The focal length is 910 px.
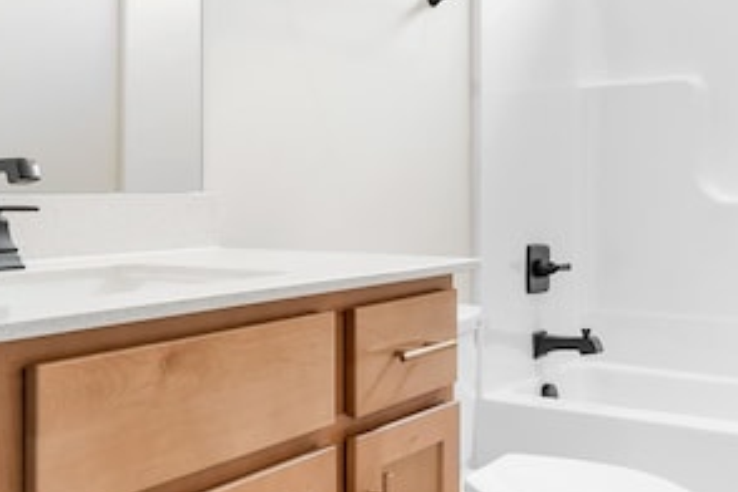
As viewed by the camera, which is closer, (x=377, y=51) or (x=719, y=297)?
(x=377, y=51)

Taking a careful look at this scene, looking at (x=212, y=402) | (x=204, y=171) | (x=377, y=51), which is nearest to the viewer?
(x=212, y=402)

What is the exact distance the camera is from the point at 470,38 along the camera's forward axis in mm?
2515

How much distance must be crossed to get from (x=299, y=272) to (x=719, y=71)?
2.24 meters

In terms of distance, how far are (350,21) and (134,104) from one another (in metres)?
0.66

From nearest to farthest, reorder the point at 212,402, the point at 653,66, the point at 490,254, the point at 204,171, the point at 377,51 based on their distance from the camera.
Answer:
1. the point at 212,402
2. the point at 204,171
3. the point at 377,51
4. the point at 490,254
5. the point at 653,66

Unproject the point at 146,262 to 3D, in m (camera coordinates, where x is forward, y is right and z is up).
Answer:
(1.48, -0.36, -0.02)

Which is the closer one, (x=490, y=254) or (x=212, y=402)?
(x=212, y=402)

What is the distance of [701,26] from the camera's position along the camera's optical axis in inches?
118

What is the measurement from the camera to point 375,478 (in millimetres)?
1217

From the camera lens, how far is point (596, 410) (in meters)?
2.45

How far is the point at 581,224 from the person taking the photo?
3.17 metres

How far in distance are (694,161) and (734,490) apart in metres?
1.21

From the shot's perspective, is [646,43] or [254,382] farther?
[646,43]

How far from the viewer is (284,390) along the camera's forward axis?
1064mm

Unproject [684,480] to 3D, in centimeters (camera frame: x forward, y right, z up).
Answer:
(227, 78, -58)

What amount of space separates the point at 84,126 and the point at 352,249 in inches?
29.7

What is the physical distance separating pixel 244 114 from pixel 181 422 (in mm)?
961

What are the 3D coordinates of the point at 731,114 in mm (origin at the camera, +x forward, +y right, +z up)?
(2949, 1207, 439)

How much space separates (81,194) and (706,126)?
2223 millimetres

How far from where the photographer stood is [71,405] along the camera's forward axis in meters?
0.82

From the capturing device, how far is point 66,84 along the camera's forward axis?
148 centimetres

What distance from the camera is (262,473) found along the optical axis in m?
1.03
